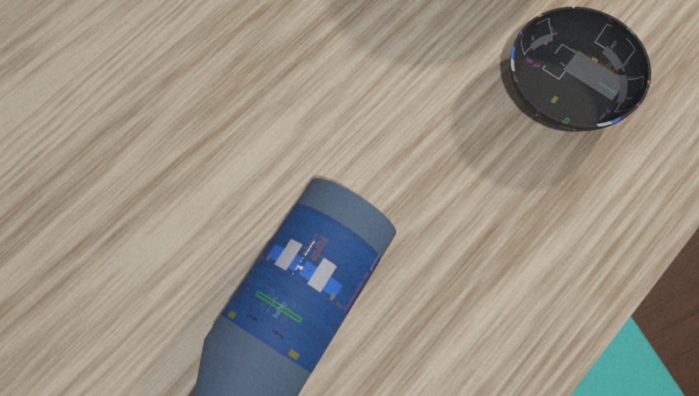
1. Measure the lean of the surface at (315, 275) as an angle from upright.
74°
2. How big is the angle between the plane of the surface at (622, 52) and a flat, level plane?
61°
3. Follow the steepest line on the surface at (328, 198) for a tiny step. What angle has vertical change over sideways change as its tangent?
18°
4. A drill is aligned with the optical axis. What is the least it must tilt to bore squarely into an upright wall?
71°
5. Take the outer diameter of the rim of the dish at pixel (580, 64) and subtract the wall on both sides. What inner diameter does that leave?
2.8 inches
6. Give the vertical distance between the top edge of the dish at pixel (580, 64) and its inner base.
0.7 inches
